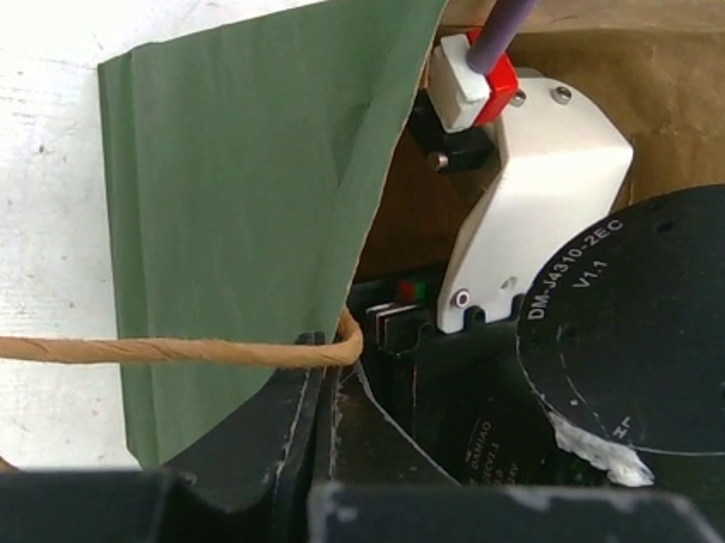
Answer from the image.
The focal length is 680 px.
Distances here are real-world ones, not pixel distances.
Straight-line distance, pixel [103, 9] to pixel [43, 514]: 34.4 cm.
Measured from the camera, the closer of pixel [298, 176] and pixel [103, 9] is pixel [298, 176].
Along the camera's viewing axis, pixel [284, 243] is 17.9 cm out.
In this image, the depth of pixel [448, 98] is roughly 17.2 cm.
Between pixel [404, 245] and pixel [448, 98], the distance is 5.6 cm.
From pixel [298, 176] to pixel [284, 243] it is 1.9 cm.
